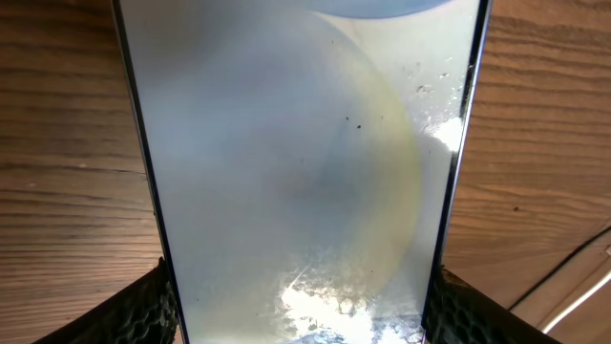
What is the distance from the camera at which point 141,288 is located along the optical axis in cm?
7.5

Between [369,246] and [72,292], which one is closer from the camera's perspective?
[369,246]

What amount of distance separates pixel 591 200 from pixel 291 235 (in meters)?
0.34

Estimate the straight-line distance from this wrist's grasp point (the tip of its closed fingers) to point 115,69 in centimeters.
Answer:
9.7

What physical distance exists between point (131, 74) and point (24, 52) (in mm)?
64

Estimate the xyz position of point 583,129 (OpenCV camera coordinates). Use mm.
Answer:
(198, -31, 219)

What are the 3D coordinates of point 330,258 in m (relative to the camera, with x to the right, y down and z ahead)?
(0.007, 0.023, 0.083)

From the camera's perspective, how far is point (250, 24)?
2.37 inches

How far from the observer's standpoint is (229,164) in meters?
0.07

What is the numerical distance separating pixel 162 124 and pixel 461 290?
80 mm

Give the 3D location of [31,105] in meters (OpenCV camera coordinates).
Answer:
(-0.095, -0.023, 0.105)

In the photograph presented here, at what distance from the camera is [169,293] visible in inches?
3.40

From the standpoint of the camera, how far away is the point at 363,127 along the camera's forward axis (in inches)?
2.71

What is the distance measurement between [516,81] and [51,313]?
0.28m

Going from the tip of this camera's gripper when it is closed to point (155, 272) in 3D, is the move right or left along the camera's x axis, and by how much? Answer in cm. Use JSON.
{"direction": "left", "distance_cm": 4.0}

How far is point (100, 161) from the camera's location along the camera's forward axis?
124 mm

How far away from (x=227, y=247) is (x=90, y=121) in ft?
0.26

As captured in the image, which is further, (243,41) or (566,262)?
(566,262)

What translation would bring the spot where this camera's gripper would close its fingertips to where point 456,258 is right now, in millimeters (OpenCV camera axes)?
(131, 40, 170)

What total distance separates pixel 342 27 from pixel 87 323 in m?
0.08

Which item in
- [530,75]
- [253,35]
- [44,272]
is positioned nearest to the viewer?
[253,35]

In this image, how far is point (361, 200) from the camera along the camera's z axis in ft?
0.25

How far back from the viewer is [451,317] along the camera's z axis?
0.08 m

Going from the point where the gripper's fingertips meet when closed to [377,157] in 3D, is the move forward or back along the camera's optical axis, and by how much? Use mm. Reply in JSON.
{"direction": "back", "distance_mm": 24}

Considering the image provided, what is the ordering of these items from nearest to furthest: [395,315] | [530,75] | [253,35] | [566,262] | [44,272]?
1. [253,35]
2. [395,315]
3. [44,272]
4. [530,75]
5. [566,262]

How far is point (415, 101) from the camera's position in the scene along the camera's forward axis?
0.07m

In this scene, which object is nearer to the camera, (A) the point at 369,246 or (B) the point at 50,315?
(A) the point at 369,246
